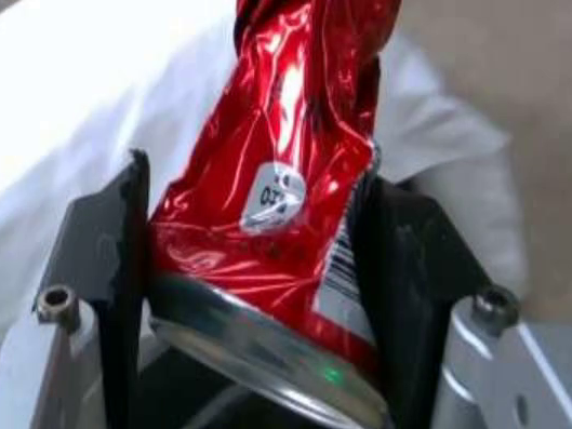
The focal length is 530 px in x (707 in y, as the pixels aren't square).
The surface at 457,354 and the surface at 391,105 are 484 millimeters apart.
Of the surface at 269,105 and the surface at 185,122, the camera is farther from the surface at 185,122.
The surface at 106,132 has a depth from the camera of 462 millimeters.
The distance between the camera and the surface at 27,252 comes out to 446 millimeters.
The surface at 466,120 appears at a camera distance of 579 millimeters.
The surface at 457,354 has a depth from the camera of 91 millimeters.
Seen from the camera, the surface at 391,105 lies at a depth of 558 millimeters.
